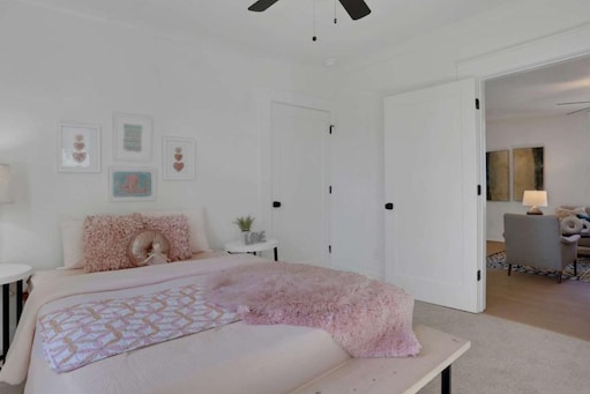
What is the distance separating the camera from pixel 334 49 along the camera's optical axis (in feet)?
12.2

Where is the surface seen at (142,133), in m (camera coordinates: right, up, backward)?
(-1.34, 0.56, -3.04)

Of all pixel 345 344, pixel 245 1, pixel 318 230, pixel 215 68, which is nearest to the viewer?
pixel 345 344

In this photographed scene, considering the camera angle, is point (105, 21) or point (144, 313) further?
point (105, 21)

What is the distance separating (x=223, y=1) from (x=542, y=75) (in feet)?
13.1

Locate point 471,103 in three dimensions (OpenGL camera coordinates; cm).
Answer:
(157, 84, -316)

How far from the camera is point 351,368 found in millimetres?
1481

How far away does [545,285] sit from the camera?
4062 millimetres

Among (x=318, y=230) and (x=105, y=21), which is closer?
(x=105, y=21)

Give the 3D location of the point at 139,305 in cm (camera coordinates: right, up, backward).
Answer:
(-73, -51, -164)

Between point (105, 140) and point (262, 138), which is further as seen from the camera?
point (262, 138)

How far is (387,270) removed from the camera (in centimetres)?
385

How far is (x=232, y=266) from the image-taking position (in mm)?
2409

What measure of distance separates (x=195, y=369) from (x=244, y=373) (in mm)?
168

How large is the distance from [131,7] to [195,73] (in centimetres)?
78

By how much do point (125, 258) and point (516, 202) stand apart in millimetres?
7229

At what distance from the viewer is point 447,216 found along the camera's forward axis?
3.35 meters

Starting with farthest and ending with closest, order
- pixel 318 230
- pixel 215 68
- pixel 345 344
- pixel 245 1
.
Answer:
pixel 318 230 → pixel 215 68 → pixel 245 1 → pixel 345 344

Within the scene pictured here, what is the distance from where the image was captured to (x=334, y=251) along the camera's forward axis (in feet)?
14.7

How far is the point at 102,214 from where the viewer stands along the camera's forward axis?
283 cm

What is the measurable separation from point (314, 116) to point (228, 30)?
1.51 m

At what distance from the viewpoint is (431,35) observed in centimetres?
339

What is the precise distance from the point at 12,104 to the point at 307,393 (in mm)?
2772
